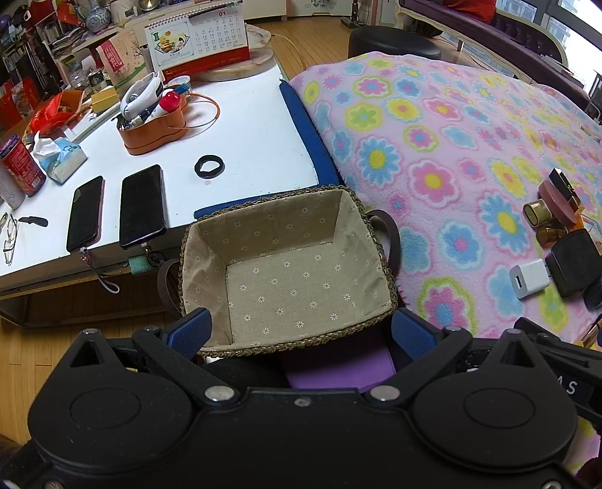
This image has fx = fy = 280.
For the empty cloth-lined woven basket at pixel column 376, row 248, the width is 24.0 cm.
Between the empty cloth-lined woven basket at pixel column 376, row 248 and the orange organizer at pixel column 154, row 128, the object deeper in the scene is the orange organizer.
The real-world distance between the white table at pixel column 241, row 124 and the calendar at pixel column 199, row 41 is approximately 29.4 cm.
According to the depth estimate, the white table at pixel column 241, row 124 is 50.3 cm from the camera.
